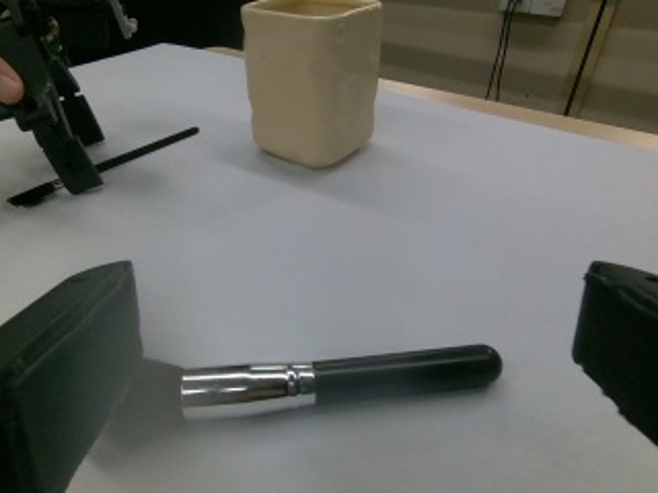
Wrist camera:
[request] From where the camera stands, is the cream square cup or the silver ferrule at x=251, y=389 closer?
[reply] Should be the silver ferrule.
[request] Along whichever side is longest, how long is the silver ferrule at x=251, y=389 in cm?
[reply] 5.1 centimeters, roughly.
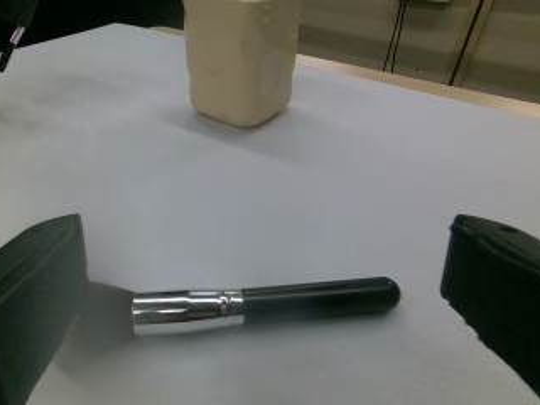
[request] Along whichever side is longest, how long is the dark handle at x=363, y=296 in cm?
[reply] 7.6 centimeters, roughly.
